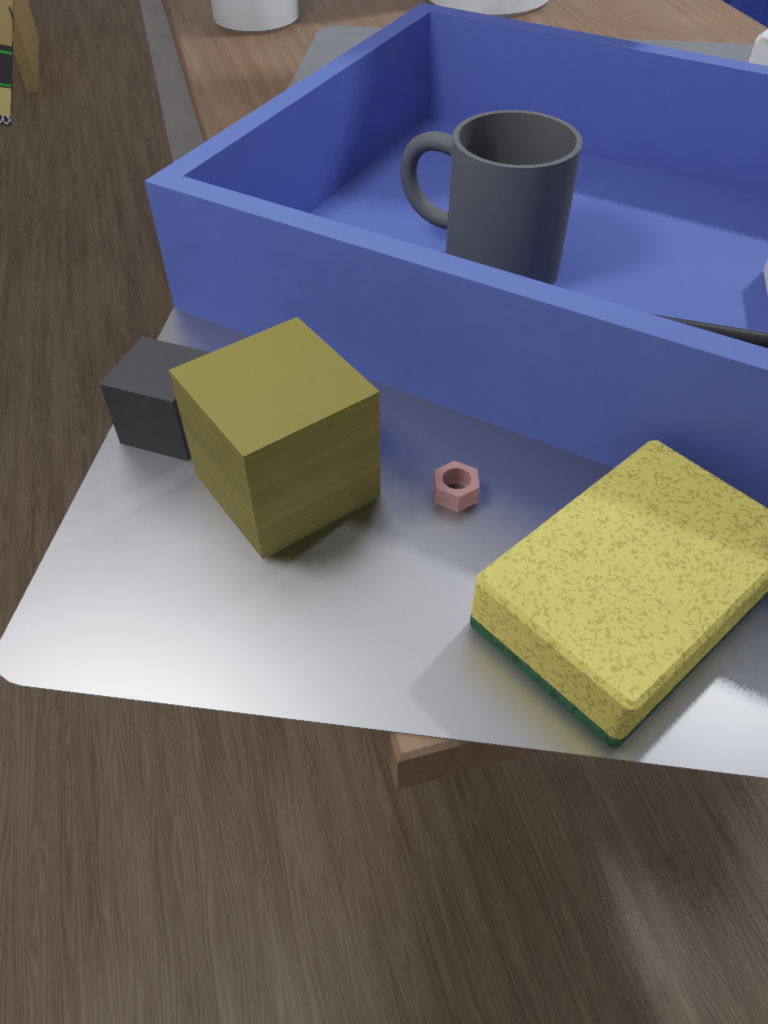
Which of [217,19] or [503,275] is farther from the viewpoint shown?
[217,19]

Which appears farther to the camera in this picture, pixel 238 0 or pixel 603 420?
pixel 238 0

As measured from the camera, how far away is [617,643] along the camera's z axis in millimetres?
276

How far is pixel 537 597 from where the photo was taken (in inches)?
11.35

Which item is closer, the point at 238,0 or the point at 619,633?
the point at 619,633

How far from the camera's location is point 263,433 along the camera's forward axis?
0.990 feet

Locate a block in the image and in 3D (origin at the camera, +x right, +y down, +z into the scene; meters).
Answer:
[281, 433], at (-0.038, -0.029, 0.302)

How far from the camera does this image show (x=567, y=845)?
0.956m

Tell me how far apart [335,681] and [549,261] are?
0.274 meters

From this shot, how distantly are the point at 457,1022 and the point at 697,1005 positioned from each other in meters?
0.254

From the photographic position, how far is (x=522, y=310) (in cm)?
34.1

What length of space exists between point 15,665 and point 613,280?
0.374 metres

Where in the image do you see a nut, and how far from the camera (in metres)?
[460, 477], 0.364 metres

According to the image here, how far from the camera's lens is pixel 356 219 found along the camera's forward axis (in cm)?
51.7

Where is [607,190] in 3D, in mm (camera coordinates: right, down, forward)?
(150, -216, 540)

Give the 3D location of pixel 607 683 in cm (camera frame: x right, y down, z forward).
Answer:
(7.4, 5.7, 26.6)

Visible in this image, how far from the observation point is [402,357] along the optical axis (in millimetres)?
395

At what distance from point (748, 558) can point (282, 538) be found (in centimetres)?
18.3

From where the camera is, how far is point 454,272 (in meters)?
0.348
